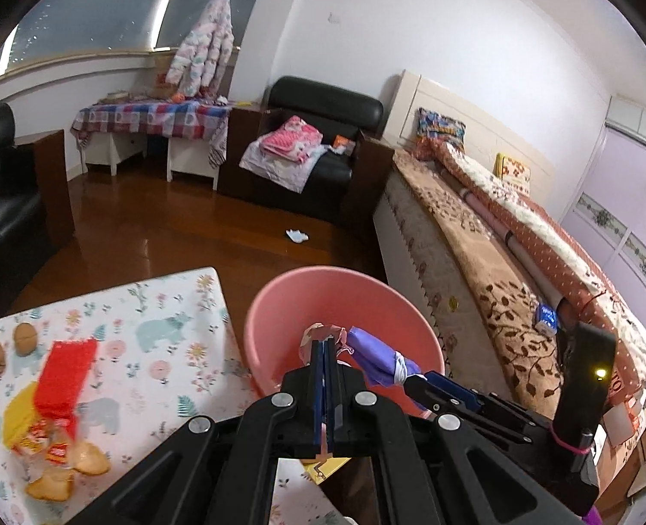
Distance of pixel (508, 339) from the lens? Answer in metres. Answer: 0.400 m
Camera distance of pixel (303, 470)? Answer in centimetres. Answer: 16.8 cm
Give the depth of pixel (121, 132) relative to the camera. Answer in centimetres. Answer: 129.7 cm
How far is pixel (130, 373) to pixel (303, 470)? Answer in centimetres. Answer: 18.4 cm
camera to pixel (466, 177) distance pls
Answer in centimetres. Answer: 107.4 cm
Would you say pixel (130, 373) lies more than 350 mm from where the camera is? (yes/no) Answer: no
